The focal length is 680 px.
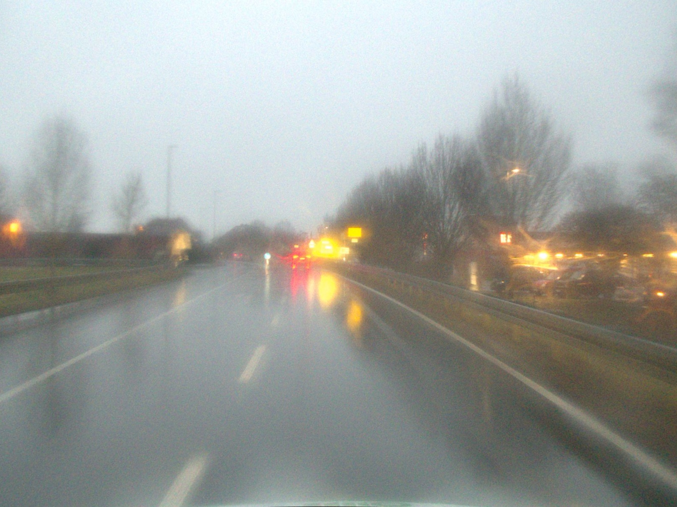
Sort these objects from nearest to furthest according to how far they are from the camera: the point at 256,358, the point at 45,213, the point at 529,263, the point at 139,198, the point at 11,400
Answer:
1. the point at 11,400
2. the point at 256,358
3. the point at 529,263
4. the point at 45,213
5. the point at 139,198

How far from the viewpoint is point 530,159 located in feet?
69.9

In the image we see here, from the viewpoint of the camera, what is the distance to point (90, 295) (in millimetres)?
25938

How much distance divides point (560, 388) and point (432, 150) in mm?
26830

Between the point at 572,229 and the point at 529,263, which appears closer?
the point at 529,263

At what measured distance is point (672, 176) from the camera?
11.2m

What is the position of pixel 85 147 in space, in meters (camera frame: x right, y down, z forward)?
(-11.43, -4.56, 30.59)

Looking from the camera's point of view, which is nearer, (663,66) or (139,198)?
(663,66)

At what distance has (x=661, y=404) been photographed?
710 cm

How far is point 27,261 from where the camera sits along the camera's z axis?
182 ft

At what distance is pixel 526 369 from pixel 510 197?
14.8 meters

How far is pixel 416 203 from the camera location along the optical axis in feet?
110

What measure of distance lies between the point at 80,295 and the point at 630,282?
18895 millimetres

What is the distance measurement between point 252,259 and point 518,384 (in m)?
61.9

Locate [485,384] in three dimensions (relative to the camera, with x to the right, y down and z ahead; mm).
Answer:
(2906, 2467, 13548)

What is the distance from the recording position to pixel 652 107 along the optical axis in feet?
35.2

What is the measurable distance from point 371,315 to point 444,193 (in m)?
17.7

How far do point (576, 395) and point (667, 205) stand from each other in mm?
4972

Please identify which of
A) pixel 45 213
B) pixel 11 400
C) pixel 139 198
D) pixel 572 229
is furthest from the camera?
pixel 139 198

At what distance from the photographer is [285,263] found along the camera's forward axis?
69483mm

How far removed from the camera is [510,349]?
10.8 metres

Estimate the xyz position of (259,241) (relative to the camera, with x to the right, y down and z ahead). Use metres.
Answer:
(-8.02, -1.22, 69.15)

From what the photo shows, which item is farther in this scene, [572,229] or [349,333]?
[349,333]
